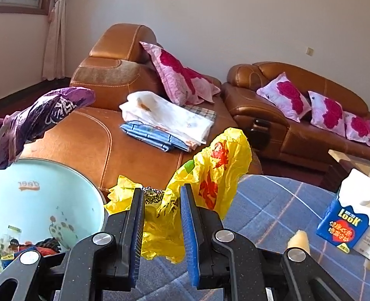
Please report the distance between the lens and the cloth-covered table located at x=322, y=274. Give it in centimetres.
6 centimetres
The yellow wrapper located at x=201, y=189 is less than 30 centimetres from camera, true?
yes
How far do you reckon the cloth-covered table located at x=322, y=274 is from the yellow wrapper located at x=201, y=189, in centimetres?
8 centimetres
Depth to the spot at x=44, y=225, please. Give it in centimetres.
36 centimetres
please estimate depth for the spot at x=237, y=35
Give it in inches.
91 inches
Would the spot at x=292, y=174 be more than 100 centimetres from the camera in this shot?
yes
